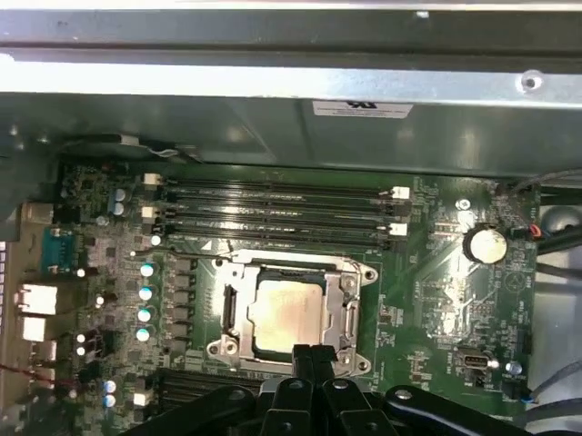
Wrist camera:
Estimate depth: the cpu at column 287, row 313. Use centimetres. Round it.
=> Around 22 cm.
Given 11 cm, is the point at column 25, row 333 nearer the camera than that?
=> No.
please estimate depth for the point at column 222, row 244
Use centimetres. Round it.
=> 23 cm or so.
